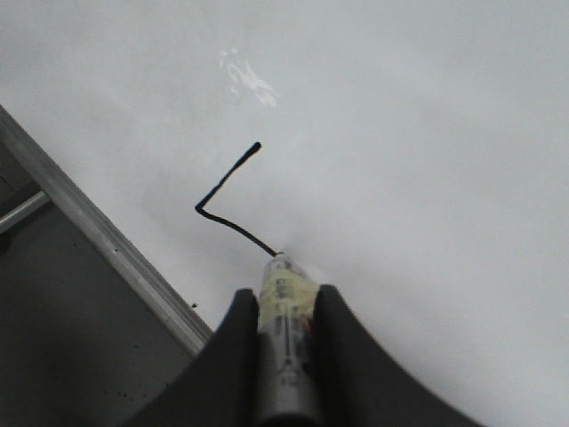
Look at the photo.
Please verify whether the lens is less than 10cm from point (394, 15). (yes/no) no
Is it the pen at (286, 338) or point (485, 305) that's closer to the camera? pen at (286, 338)
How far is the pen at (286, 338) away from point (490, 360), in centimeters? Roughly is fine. 11
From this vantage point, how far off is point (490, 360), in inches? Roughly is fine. 7
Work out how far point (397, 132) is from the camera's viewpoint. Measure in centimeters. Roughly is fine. 18
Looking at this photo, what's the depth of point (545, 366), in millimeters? 161
